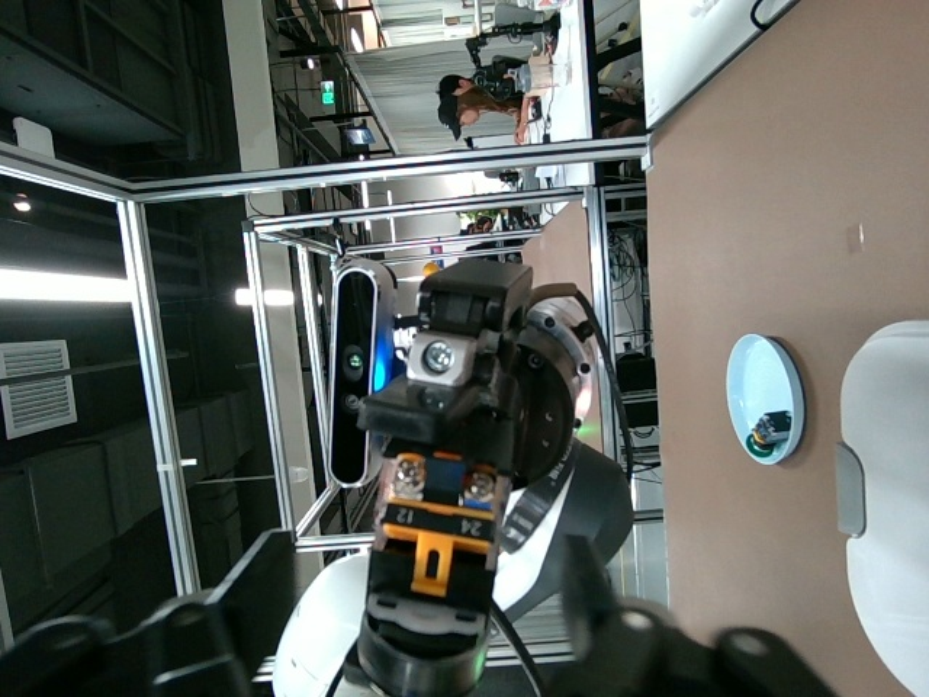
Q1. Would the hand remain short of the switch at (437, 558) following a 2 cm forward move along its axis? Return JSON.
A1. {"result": true}

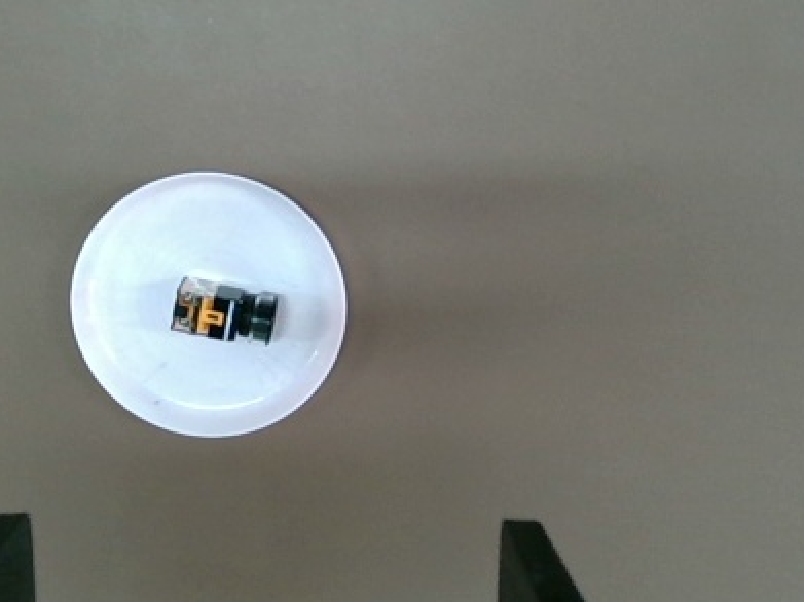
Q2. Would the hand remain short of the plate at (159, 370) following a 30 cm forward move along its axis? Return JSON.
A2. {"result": true}

